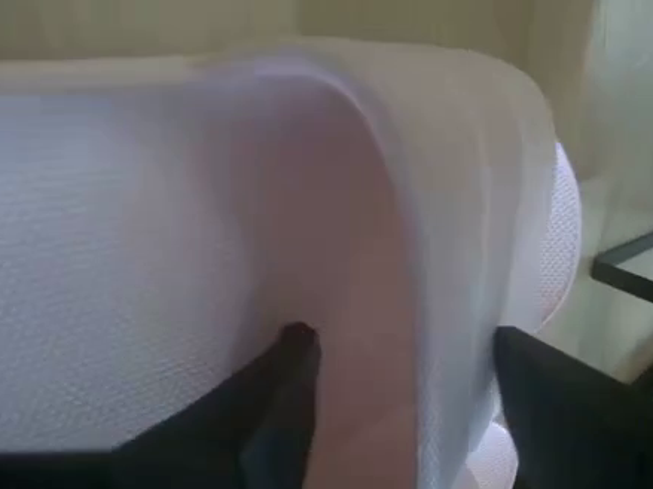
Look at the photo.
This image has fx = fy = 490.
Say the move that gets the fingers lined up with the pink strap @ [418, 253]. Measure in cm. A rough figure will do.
0 cm to the left, then 3 cm up
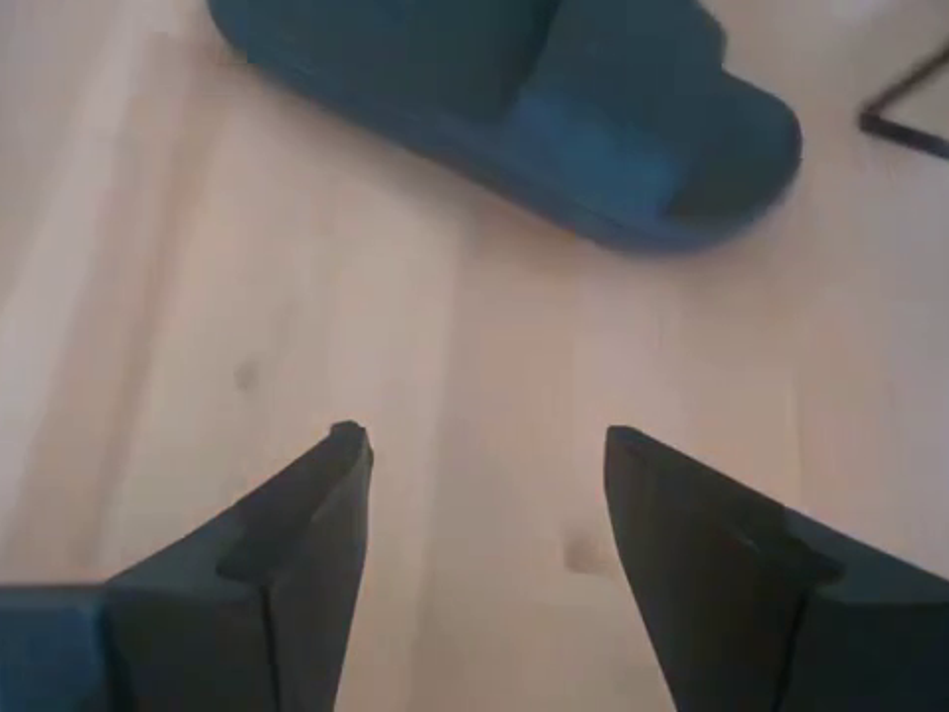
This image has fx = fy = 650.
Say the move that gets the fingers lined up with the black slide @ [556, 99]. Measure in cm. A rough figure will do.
3 cm to the right, then 6 cm up
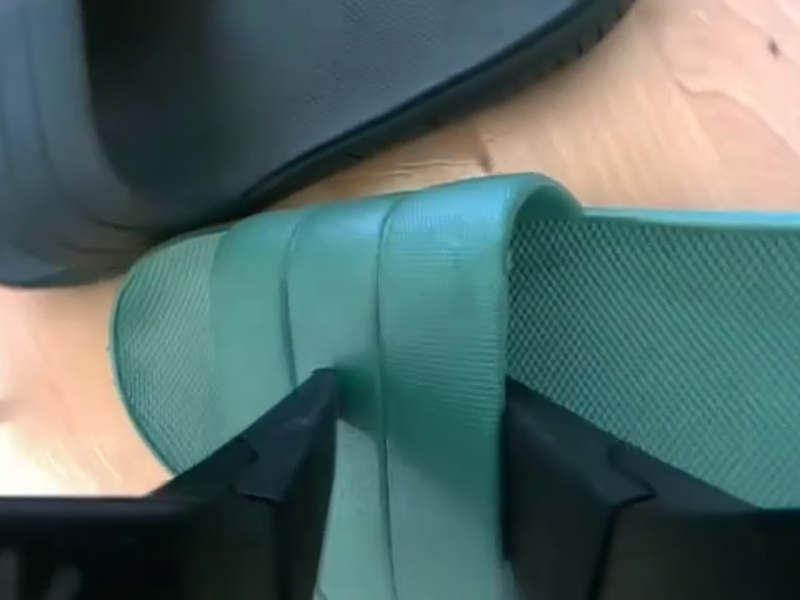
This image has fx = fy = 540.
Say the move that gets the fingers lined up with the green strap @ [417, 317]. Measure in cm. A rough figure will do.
0 cm to the right, then 2 cm up
